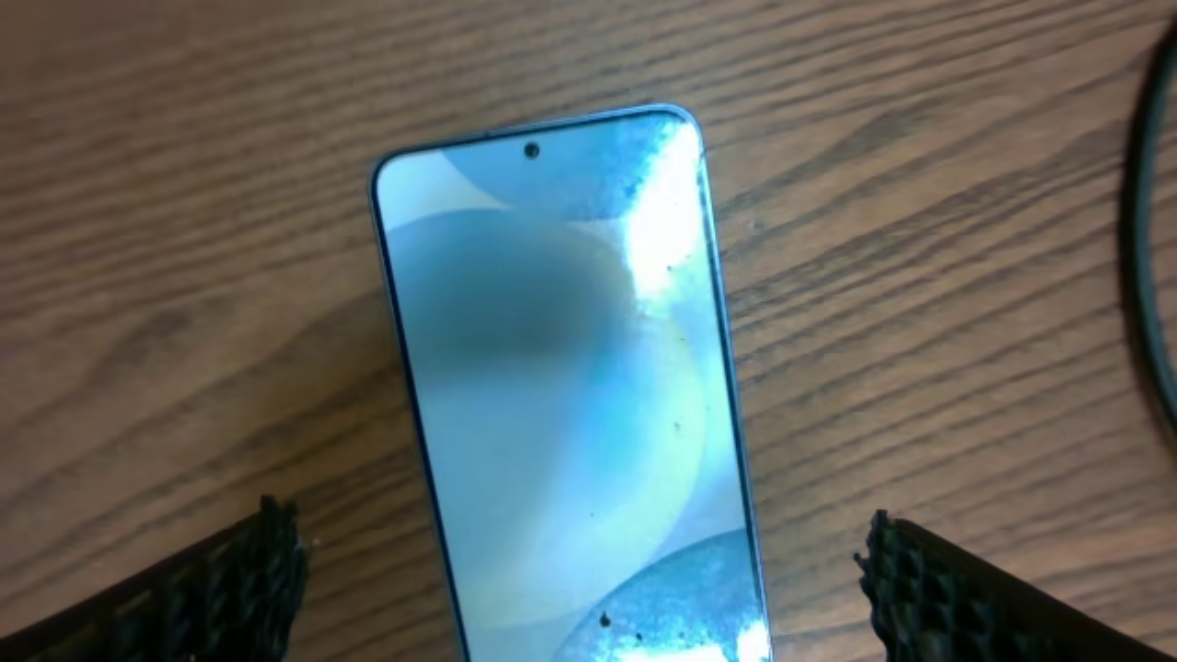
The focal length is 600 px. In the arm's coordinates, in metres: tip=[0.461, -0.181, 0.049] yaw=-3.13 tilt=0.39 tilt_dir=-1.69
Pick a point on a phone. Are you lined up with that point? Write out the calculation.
Phone: pixel (545, 228)
Where the gripper would land: (575, 461)
Error right in the picture: about -0.007 m
Error up in the picture: about 0.054 m
Picture right, in the arm's axes = (cos(yaw), sin(yaw)) = (cos(-3.13), sin(-3.13)) = (-1.000, -0.012)
Picture up, in the arm's axes = (-sin(yaw), cos(yaw)) = (0.012, -1.000)
Move = error right * picture right + error up * picture up = -0.007 * (-1.000, -0.012) + 0.054 * (0.012, -1.000) = (0.008, -0.054) m
Target = tip + move = (0.461, -0.181) + (0.008, -0.054) = (0.469, -0.235) m
Distance to move = sqrt(0.008^2 + (-0.054)^2) = 0.055 m
Lined up (within 0.02 m)? 0.055 >= 0.02, so no
